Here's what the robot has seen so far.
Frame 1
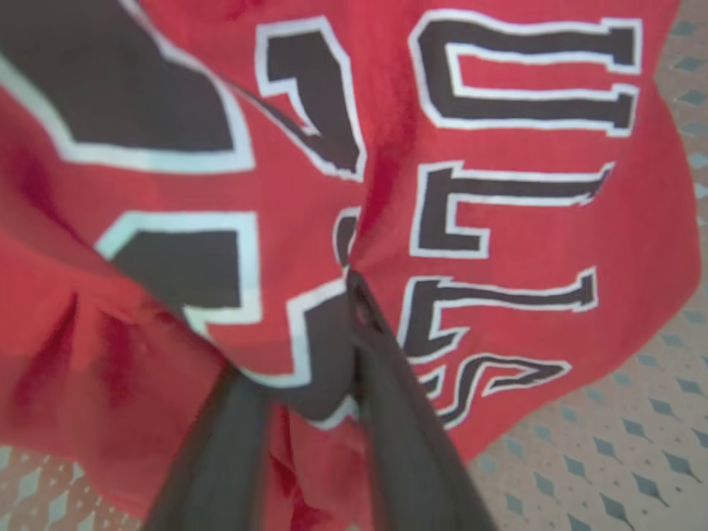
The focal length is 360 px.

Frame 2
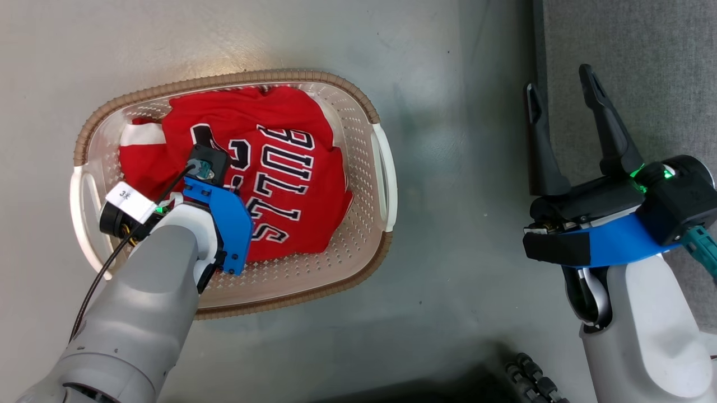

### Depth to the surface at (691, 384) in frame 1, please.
Roughly 4.9 inches.

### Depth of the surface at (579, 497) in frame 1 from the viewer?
About 4.6 inches.

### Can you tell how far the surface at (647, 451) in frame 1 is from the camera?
Maybe 4.6 inches.

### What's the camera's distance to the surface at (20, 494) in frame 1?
I'd say 4.0 inches.

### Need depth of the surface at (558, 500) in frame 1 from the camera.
4.6 inches or so.

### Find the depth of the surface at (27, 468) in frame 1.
I'd say 4.1 inches.

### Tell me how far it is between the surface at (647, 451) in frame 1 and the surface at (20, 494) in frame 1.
Roughly 7.7 inches in a straight line.

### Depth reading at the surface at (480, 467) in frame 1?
That's 5.3 inches.

